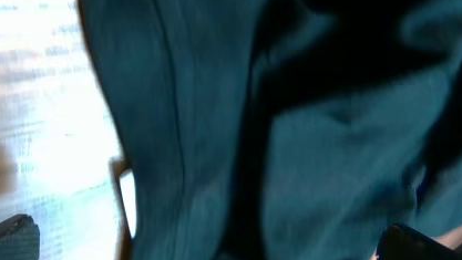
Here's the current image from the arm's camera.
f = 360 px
left/right distance from the fingertips to the black fabric at (360, 138)
Report lengths in millimetres. Number only. Positive means right. Answer: +68
At what distance from the camera does the black fabric at (360, 138) appear in millimetres? Number only. Answer: 162
